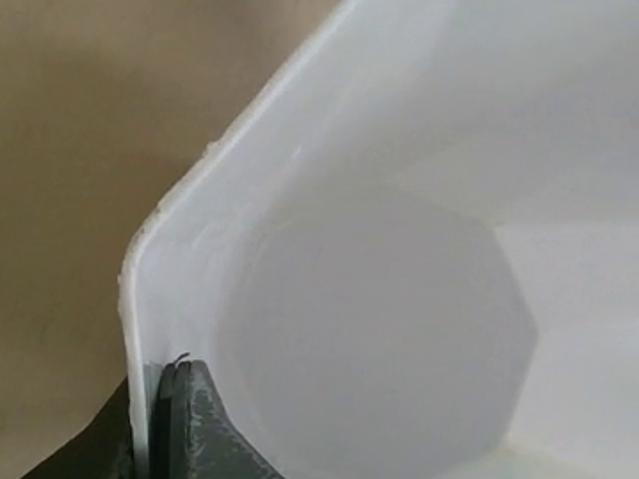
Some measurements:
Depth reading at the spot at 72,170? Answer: 9in or so.
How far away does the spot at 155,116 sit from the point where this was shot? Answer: That's 10in.
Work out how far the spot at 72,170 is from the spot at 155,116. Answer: Looks like 2in.
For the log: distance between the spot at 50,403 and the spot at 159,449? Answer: I'd say 6in.
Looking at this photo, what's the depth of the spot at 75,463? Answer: Around 3in.
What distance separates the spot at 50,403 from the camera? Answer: I'd estimate 10in.
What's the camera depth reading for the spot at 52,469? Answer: 3in.
